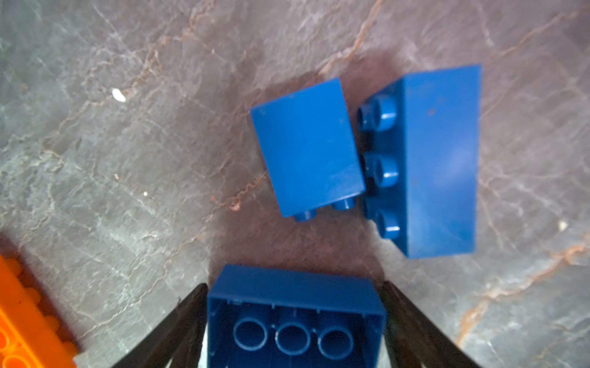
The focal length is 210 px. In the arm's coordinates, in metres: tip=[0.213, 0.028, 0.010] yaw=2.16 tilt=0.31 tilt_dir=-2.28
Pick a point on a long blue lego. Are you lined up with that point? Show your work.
Long blue lego: pixel (295, 318)
Going straight down, the gripper lands at: (289, 296)
Gap right in the image ≈ 0.003 m
Gap up in the image ≈ 0.005 m (measured parallel to the ground, though from here the point appears below the landing spot)
Image right, in the arm's axes = (cos(yaw), sin(yaw)) = (cos(2.16), sin(2.16)) = (-0.556, 0.831)
Image up, in the arm's axes = (-sin(yaw), cos(yaw)) = (-0.831, -0.556)
Move = gap right × image right + gap up × image up = 0.003 × (-0.556, 0.831) + 0.005 × (-0.831, -0.556) = (-0.006, 0.000) m
New position = tip + move = (0.213, 0.028) + (-0.006, 0.000) = (0.207, 0.028) m
Distance to move = √((-0.006)² + 0.000²) = 0.006 m
Lined up (within 0.02 m)? 0.006 < 0.02, so yes
